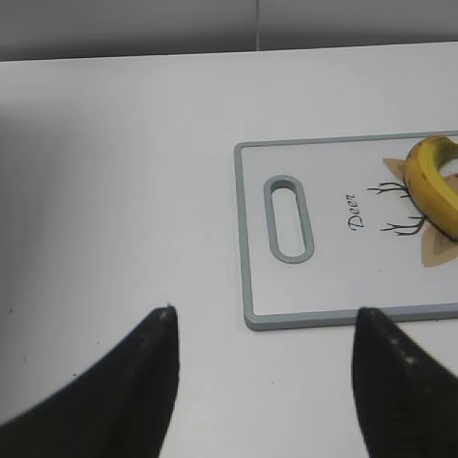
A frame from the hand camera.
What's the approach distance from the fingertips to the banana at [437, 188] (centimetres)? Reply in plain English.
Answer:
The axial distance from the jaws to the banana at [437, 188] is 32.2 cm.
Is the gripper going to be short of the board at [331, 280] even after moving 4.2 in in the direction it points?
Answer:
yes
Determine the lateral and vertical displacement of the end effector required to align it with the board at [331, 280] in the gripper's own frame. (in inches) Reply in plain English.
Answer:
To center the board at [331, 280] on the tool axis, the gripper moves 2.4 in right and 4.9 in down.
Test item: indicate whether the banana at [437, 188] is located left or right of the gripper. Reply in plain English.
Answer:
To line up with the banana at [437, 188], the gripper must shift right.
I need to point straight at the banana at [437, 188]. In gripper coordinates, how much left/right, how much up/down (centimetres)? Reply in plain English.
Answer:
The sideways and vertical offset from the gripper's axis to the banana at [437, 188] is 16.3 cm right and 5.7 cm down.
